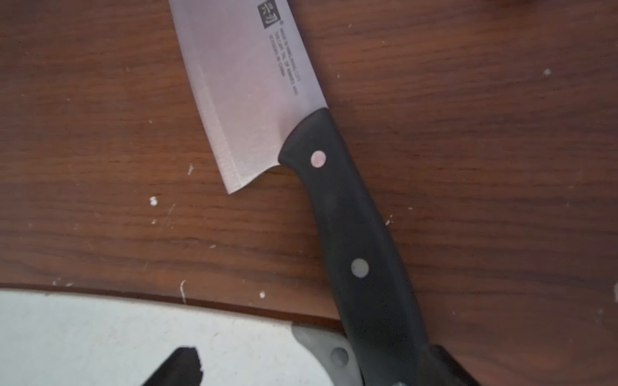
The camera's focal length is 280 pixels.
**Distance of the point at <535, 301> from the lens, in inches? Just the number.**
5.0

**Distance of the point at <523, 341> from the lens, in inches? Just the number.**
5.0

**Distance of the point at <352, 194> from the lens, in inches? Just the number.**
4.9

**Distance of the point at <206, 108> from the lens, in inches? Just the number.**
6.0

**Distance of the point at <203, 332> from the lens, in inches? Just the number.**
5.7

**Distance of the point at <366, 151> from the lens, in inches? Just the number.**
5.6

